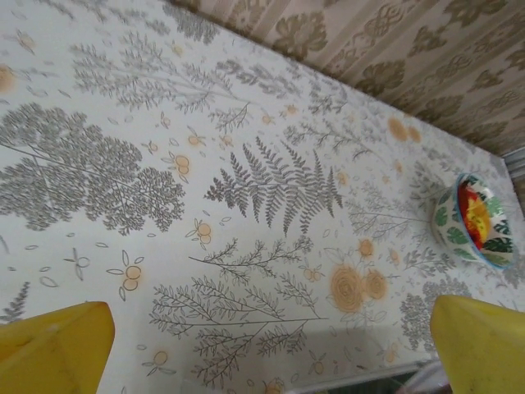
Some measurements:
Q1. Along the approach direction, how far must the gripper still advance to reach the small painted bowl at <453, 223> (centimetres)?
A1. 25.5

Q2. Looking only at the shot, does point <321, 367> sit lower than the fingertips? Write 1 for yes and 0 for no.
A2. 1

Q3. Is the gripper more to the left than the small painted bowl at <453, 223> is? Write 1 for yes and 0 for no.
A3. 1

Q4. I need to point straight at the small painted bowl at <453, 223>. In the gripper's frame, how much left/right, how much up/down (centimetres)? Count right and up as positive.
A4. [21.9, -11.9]

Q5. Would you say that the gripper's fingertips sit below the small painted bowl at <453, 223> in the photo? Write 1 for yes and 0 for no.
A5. 1

